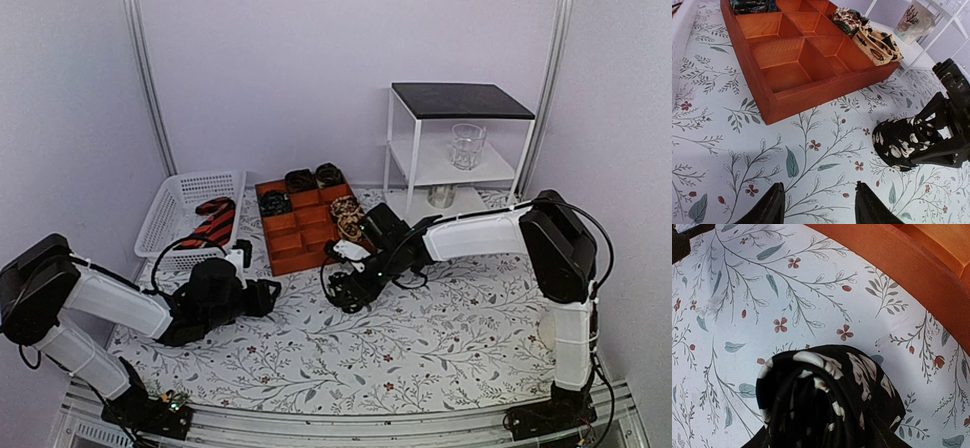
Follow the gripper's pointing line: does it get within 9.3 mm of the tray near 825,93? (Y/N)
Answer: N
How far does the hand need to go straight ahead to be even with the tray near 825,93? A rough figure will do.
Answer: About 122 mm, forward only.
